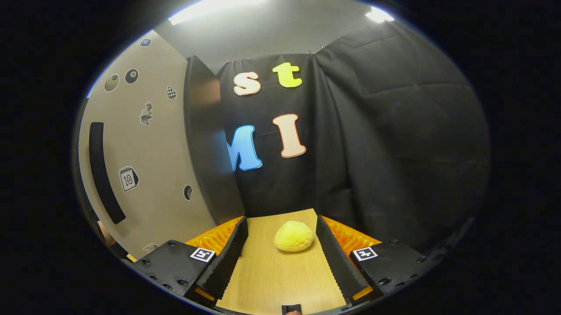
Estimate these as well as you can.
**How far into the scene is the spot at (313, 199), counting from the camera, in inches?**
33.2 inches

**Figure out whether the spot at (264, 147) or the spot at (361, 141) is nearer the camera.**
the spot at (361, 141)

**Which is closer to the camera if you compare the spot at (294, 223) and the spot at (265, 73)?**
the spot at (294, 223)

